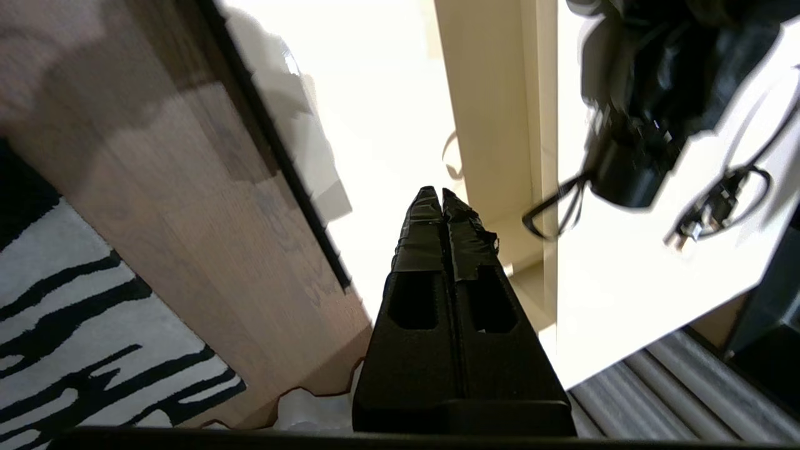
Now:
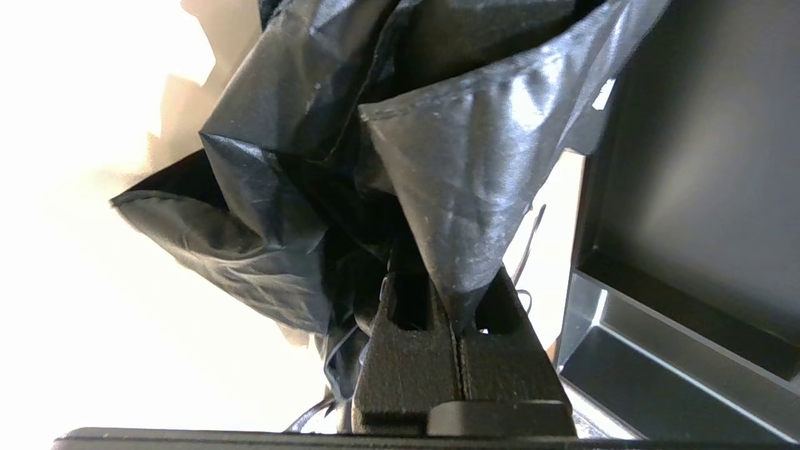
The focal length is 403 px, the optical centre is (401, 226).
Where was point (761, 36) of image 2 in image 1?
out of view
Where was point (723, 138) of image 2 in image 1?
out of view
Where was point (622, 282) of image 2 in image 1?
out of view
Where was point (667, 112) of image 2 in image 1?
out of view
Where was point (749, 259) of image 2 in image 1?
out of view
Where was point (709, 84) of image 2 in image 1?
out of view
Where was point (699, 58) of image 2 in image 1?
out of view
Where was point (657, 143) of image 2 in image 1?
out of view
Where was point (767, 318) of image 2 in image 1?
out of view
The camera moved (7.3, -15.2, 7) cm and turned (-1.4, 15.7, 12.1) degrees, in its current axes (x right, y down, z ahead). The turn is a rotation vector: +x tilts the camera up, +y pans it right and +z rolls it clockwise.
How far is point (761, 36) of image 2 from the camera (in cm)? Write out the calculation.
Same point in image 1: out of view, so can't triangulate
Depth by eye: about 28.8 cm
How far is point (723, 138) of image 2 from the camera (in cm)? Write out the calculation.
Same point in image 1: out of view, so can't triangulate
Depth by eye: about 34.2 cm
